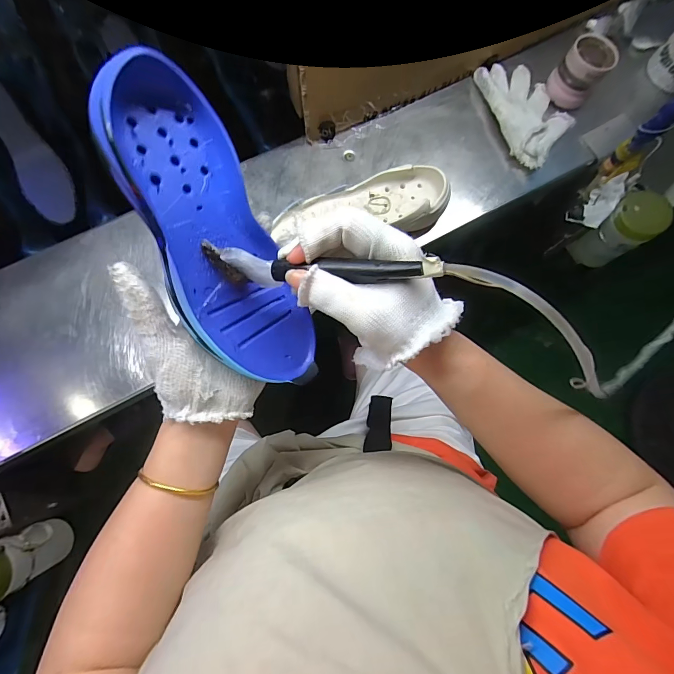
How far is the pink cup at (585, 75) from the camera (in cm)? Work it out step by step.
Edges: (608, 39), (552, 103)
Physical span ≈ 12.5 cm
Span in pixels = √((608 − 552)² + (103 − 39)²) = 85 px
Focal length ≈ 370 px
Distance from the camera = focal length × physical span / span in pixels = 370 × 12.5 / 85 = 54.4 cm
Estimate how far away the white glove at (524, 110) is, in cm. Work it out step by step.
Edges: (475, 71), (548, 156)
Physical span ≈ 17.0 cm
Span in pixels = √((548 − 475)² + (156 − 71)²) = 112 px
Distance from the camera = focal length × physical span / span in pixels = 370 × 17.0 / 112 = 56.2 cm
